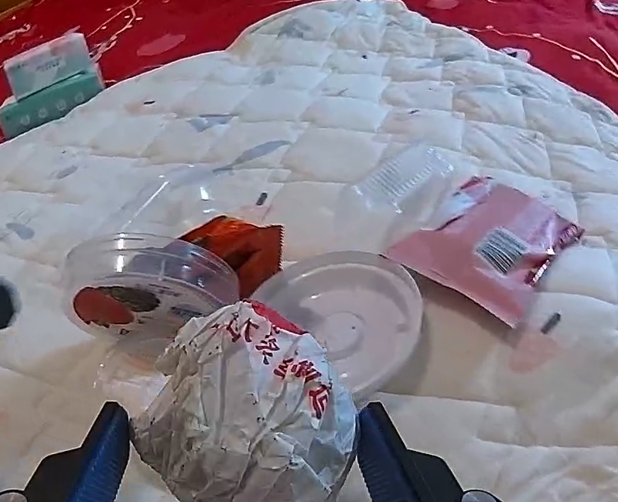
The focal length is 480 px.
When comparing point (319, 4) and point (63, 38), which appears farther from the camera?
point (319, 4)

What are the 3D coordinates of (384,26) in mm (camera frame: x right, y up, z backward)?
(119, 327, -639)

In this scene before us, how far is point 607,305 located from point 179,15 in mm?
951

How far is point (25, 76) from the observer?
53.2cm

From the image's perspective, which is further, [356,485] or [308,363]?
[356,485]

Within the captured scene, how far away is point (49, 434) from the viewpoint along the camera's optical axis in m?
0.208

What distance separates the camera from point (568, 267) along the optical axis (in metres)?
0.240

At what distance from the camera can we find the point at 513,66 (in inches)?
20.12

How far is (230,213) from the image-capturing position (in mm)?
345

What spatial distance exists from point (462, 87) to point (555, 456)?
1.311 feet

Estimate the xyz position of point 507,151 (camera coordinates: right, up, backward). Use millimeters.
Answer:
(170, 86, -375)

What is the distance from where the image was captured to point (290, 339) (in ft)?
0.383

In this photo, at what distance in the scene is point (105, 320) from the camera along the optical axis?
0.741 feet

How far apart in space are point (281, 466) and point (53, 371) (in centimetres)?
20.5

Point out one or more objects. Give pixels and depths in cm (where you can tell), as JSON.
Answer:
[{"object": "white quilt", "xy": [512, 385], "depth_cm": 19.8}, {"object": "crumpled foil wrapper", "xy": [249, 424], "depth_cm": 10.0}, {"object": "clear container", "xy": [152, 285]}]

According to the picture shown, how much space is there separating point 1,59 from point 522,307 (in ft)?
4.065

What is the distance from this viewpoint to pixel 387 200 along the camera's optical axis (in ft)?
0.854

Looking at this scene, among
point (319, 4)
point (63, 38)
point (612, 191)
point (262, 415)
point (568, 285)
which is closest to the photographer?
point (262, 415)
